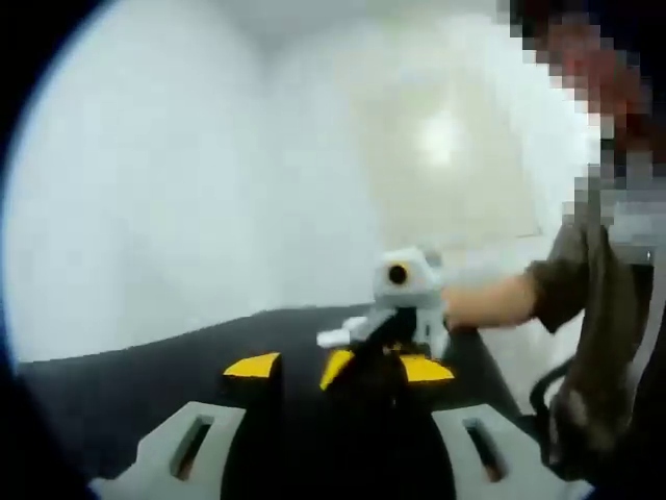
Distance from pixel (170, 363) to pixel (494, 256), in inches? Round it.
approx 36 inches
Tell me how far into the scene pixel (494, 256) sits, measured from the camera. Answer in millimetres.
Looks like 621 millimetres.
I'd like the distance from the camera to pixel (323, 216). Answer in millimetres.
840 millimetres or so.
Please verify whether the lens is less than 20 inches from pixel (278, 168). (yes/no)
No.
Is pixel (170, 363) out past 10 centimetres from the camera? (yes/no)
Yes.
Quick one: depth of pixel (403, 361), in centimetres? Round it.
Around 10 centimetres.
